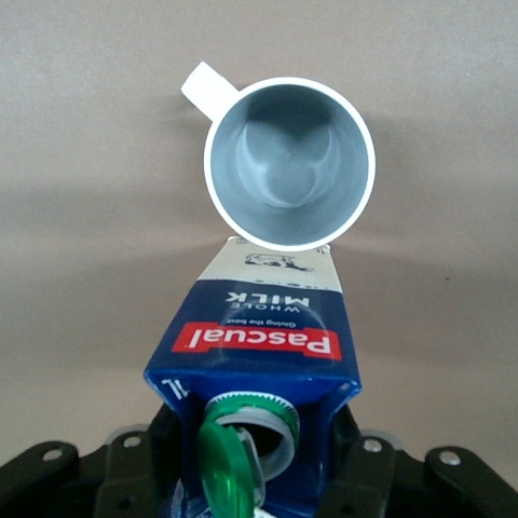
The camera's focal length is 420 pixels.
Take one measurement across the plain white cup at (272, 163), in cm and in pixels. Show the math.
True span ≈ 7.8 cm
Edges: (260, 245), (286, 77)
Span in pixels = √((286 − 260)² + (245 − 77)²) = 170 px
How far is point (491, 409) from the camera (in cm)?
34.9
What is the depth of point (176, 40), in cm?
26.8
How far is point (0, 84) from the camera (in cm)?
27.6
